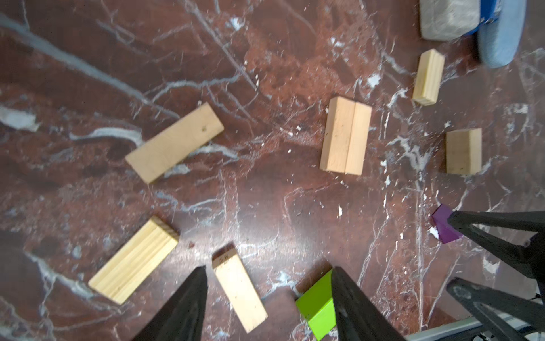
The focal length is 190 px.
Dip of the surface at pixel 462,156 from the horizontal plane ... 89 deg
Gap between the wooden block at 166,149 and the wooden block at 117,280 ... 3 centimetres
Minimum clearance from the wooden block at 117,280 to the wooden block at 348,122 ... 15 centimetres
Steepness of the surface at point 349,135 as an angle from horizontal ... 1 deg
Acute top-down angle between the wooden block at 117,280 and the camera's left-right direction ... 43 deg
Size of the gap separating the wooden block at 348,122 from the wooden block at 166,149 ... 11 centimetres
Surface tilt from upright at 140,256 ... 88 deg
